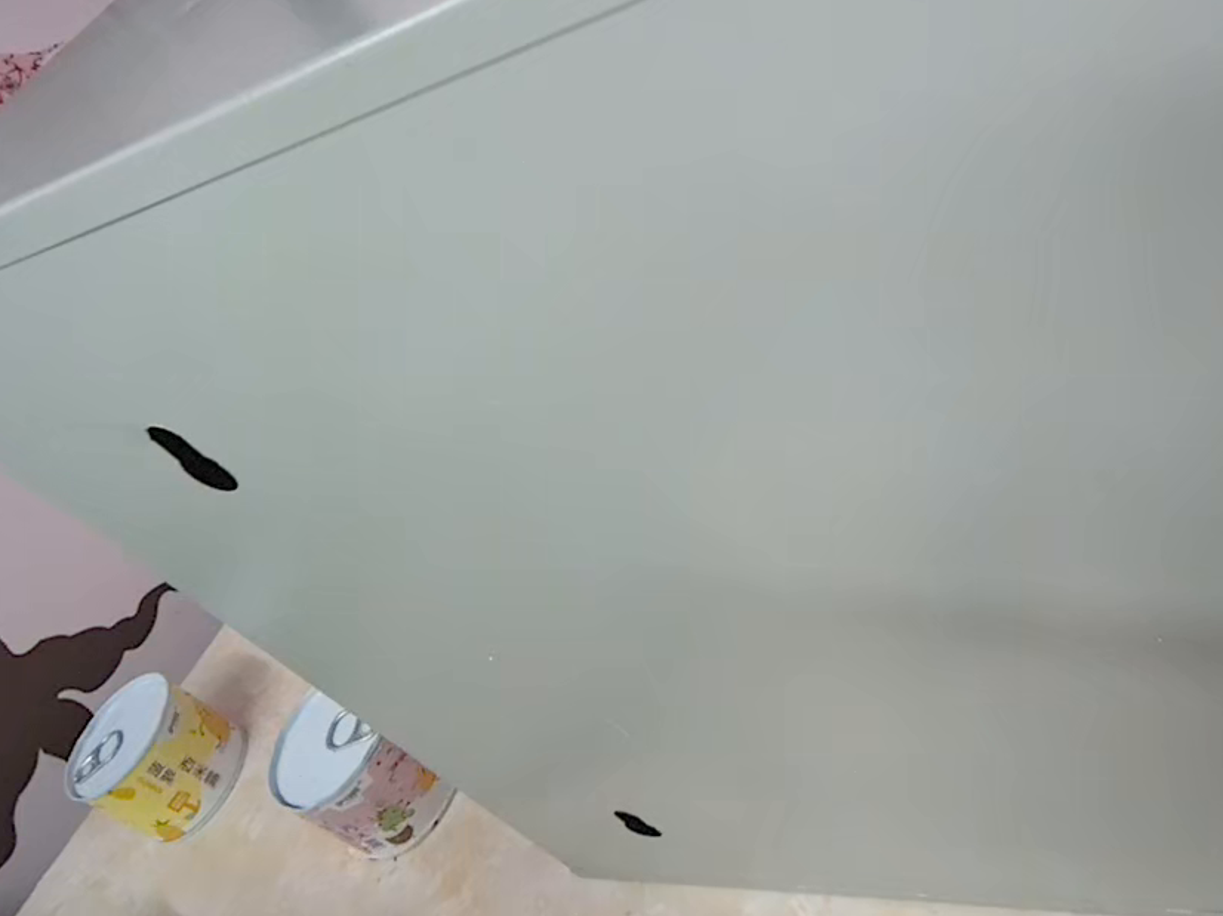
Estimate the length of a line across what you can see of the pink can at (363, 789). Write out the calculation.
True size ≈ 8.8 cm
Opposite edges: (282, 735), (427, 832)
Size in pixels = sqrt((427 - 282)^2 + (832 - 735)^2) = 174 px
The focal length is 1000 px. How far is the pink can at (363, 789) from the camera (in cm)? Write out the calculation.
Distance from the camera = focal length * true size / size in pixels = 1000 * 8.8 / 174 = 50.6 cm
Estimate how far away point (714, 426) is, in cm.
19.4
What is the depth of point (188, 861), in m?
0.589
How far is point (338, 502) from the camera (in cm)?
24.7
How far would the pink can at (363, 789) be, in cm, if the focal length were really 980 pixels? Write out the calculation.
Distance from the camera = focal length * true size / size in pixels = 980 * 8.8 / 174 = 49.6 cm
